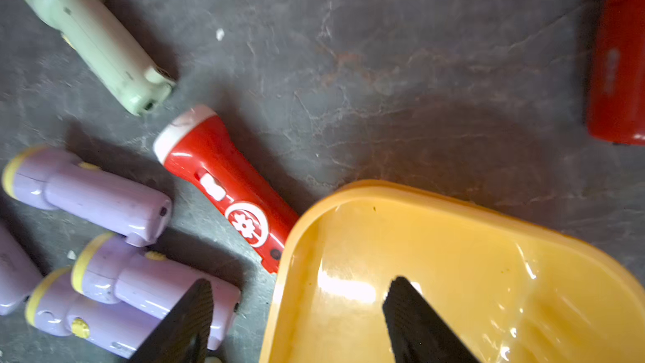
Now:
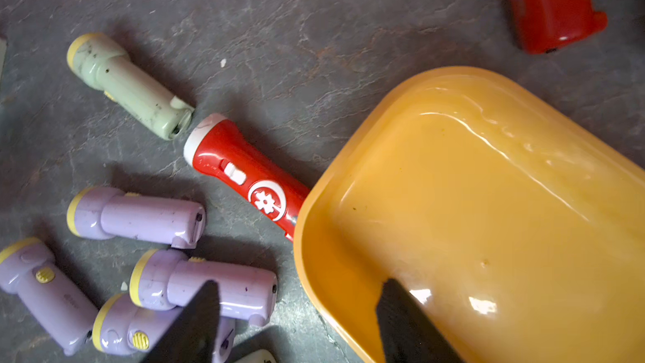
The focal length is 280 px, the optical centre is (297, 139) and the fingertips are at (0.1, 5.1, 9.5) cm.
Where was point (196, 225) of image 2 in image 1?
[159, 220]
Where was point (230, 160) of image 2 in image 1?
[209, 170]
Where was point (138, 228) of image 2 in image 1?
[89, 211]
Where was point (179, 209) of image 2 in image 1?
[141, 201]
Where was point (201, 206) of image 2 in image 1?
[168, 198]
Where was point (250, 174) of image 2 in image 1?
[231, 192]
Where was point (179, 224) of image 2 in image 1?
[139, 220]
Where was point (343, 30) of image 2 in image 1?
[376, 37]
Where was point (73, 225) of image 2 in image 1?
[10, 189]
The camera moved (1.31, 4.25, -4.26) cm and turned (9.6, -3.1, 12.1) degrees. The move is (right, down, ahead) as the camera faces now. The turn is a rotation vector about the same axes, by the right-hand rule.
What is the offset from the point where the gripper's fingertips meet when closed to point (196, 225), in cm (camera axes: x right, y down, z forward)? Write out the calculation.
Match in image 1: (159, 220)
Lens distortion: small
Corrected for the turn = (159, 220) rotated by (-9.6, 3.1, -12.1) degrees = (194, 299)
Shift in y = 299 - 225 = 74 px
Pixels from centre = 299 - 139 = 160 px
Depth = (focal length × move down - pixels from centre × move ahead) / shift = (280 × 4.25 - 160 × (-4.26)) / 74 = (1190 - (-681.6)) / 74 = 1871.6 / 74 = 25.3 cm
Right of the camera ≈ -9.0 cm
Down from the camera ≈ 7.3 cm
Offset = (right, down, depth) - fingertips = (-9.0, 7.3, 25.3) - (0.1, 5.1, 9.5) = (-9.1, 2.2, 15.8) cm
Between the fingers? no
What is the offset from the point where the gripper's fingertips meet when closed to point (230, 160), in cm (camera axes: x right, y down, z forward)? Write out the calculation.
Match in image 1: (209, 170)
Lens distortion: small
Corrected for the turn = (209, 170) rotated by (-9.6, 3.1, -12.1) degrees = (236, 235)
Shift in y = 235 - 160 = 75 px
Pixels from centre = 235 - 139 = 96 px
Depth = (focal length × move down - pixels from centre × move ahead) / shift = (280 × 4.25 - 96 × (-4.26)) / 75 = (1190 - (-408.96)) / 75 = 1598.96 / 75 = 21.3 cm
Right of the camera = (x - centre x) × depth / focal length = (230 - 297) × 21.3 / 280 = -5.1 cm
Down from the camera = (y - centre y) × depth / focal length = (160 - 139) × 21.3 / 280 = 1.6 cm
Offset = (right, down, depth) - fingertips = (-5.1, 1.6, 21.3) - (0.1, 5.1, 9.5) = (-5.2, -3.5, 11.8) cm
Between the fingers? no
